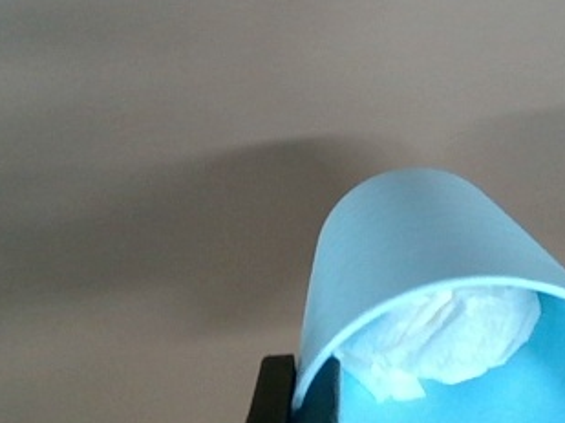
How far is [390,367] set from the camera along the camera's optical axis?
19.5cm

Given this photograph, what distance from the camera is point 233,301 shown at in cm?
30.1

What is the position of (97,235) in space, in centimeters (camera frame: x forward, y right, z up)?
(29.0, -7.2, -0.9)

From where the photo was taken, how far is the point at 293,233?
0.943 ft

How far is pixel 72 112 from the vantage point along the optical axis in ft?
0.882

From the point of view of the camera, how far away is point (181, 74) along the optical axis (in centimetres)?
26.1

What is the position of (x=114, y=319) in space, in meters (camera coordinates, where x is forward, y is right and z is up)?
(0.307, -0.069, -0.044)

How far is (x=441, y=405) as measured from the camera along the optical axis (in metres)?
0.197

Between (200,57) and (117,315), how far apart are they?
0.379ft

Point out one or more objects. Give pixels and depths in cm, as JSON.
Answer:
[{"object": "blue cup", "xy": [430, 229], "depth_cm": 16.1}]

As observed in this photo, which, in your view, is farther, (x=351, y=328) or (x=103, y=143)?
(x=103, y=143)

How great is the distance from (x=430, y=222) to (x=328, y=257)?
0.097ft

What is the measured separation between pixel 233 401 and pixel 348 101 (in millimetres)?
145

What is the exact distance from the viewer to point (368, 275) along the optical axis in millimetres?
148

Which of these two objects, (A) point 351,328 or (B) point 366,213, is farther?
(B) point 366,213

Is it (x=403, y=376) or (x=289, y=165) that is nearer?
(x=403, y=376)

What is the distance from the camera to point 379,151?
0.889ft

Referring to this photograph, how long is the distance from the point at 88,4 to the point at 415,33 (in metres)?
0.118
